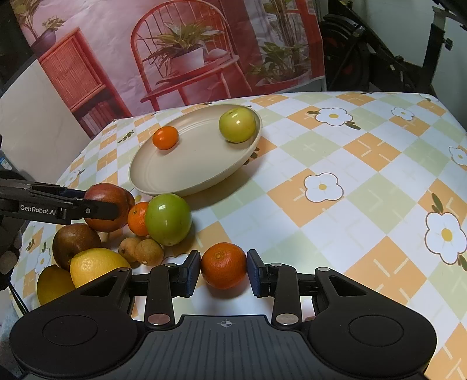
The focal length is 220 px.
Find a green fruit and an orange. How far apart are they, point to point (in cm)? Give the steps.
Green fruit: pixel (167, 214), depth ≈ 19.1 cm
Orange: pixel (224, 262), depth ≈ 13.5 cm
Offset across the image ≈ 5.8 cm
Depth offset = 19.1 − 13.5 = 5.6 cm
Straight-line distance = √(offset across the image² + depth offset²) = √(5.8² + 5.6²) = 8.1 cm
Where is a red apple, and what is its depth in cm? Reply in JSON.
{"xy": [109, 193], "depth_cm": 22.3}
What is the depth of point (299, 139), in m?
0.257
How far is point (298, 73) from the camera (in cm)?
94.2
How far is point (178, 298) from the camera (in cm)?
17.7
